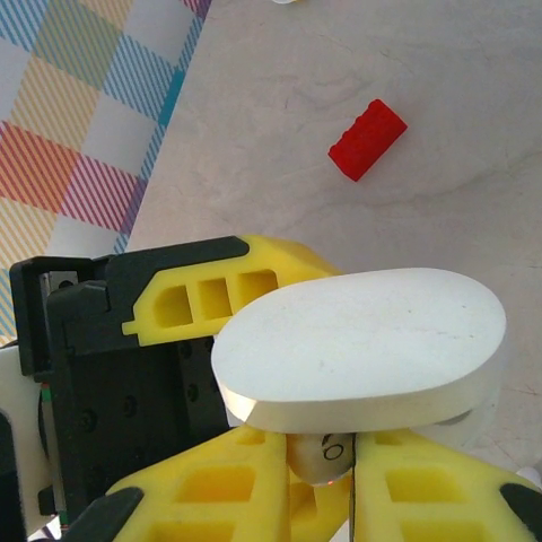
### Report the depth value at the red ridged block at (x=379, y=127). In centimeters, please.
36.5 centimeters.

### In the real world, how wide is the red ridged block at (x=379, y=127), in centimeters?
3.4 centimeters.

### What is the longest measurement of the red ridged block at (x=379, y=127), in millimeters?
63 millimeters.

